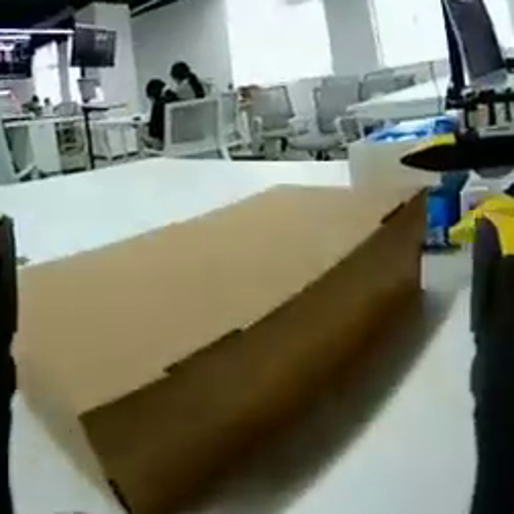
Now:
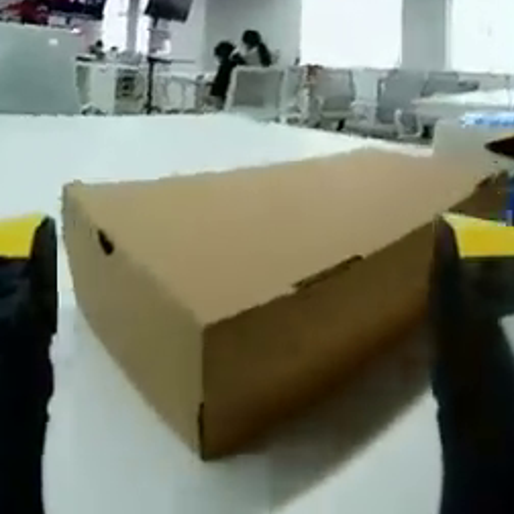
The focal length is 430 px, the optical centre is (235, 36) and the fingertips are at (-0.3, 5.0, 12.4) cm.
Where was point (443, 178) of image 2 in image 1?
[357, 208]
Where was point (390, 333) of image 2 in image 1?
[328, 369]
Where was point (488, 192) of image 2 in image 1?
[408, 215]
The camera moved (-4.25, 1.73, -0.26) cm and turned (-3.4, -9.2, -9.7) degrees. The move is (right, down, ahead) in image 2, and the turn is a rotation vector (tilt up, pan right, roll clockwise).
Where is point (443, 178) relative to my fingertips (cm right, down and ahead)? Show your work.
In image 1: (357, 208)
Lens distortion: too large to triangulate
Estimated depth ≈ 28.0 cm
Right of the camera ≈ 15.4 cm
Down from the camera ≈ 10.6 cm
Offset = (right, down, depth) - fingertips = (15.4, 10.6, 28.0) - (-0.3, 5.0, 12.4) = (15.7, 5.6, 15.6) cm
Would the fingertips close on that exact spot? no
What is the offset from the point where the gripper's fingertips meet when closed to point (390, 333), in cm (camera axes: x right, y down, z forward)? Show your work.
In image 1: (328, 369)
Lens distortion: too large to triangulate
Estimated depth ≈ 18.8 cm
Right of the camera ≈ 8.7 cm
Down from the camera ≈ 16.8 cm
Offset = (right, down, depth) - fingertips = (8.7, 16.8, 18.8) - (-0.3, 5.0, 12.4) = (9.0, 11.8, 6.4) cm
Would the fingertips close on that exact spot? no
